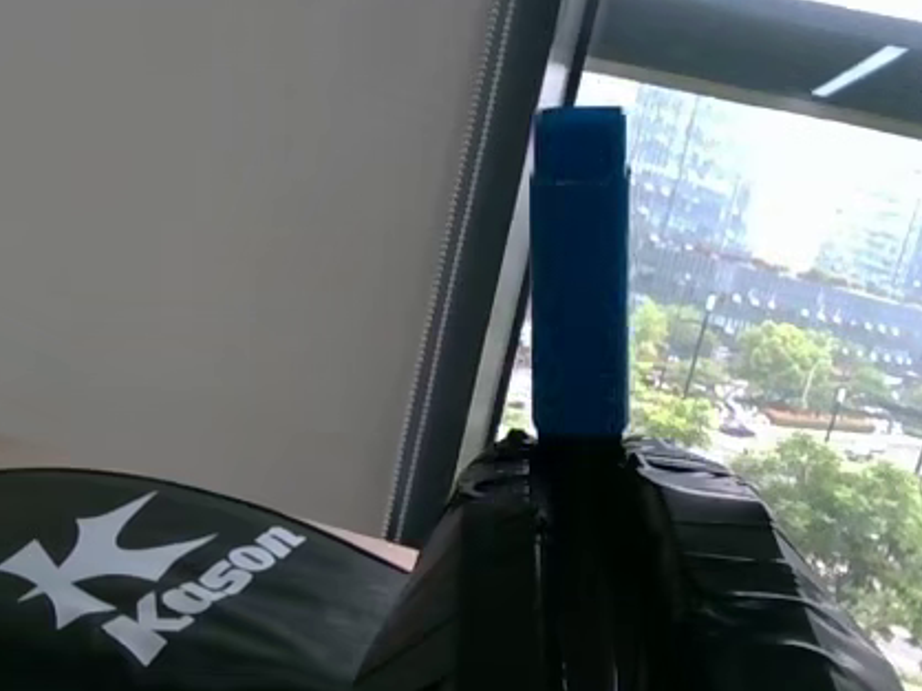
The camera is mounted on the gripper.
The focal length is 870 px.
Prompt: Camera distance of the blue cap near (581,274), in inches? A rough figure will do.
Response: About 4 inches.

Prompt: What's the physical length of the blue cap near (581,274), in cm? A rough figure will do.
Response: About 3 centimeters.

